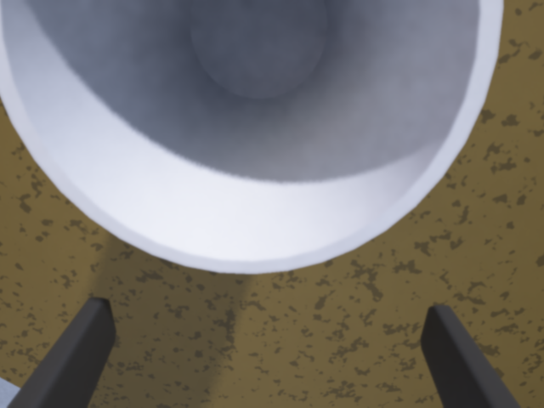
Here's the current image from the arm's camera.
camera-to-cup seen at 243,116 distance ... 5.2 inches
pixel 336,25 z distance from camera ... 4.9 inches
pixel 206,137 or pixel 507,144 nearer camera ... pixel 206,137
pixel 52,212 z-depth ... 6.8 inches
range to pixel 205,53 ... 5.5 inches
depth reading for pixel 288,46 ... 5.4 inches
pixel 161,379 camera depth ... 8.7 inches
